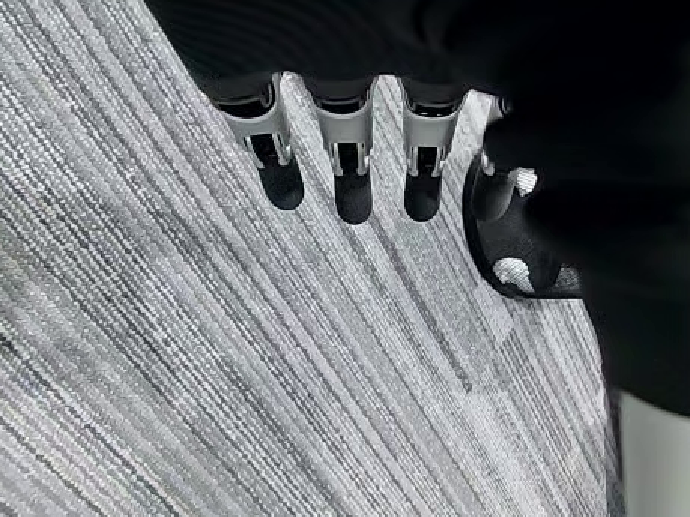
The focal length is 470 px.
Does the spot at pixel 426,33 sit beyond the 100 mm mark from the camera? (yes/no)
no

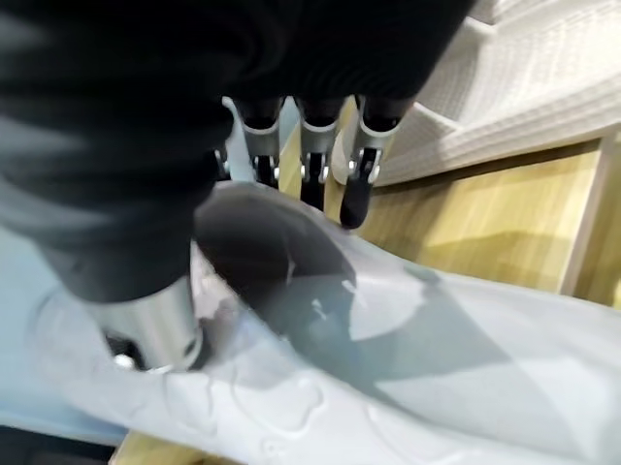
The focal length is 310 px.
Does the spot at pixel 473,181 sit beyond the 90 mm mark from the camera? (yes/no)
yes

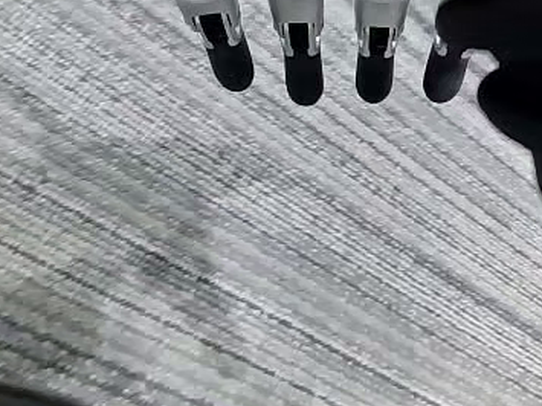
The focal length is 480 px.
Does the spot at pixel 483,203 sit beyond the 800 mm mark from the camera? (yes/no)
no

